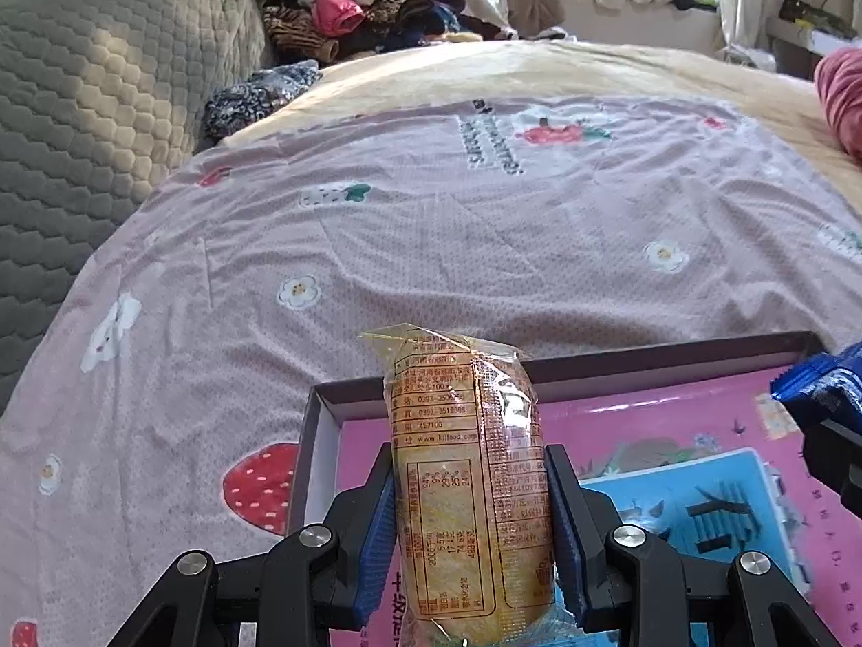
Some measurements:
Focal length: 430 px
[request] Left or right: which direction should I push the shallow pink-lined tray seen at <656, 418> to close its gap with the photo's centre line?
[reply] Left
[request] If you read the photo like a line of English text, does the shallow pink-lined tray seen at <656, 418> come before or after the middle?
[reply] After
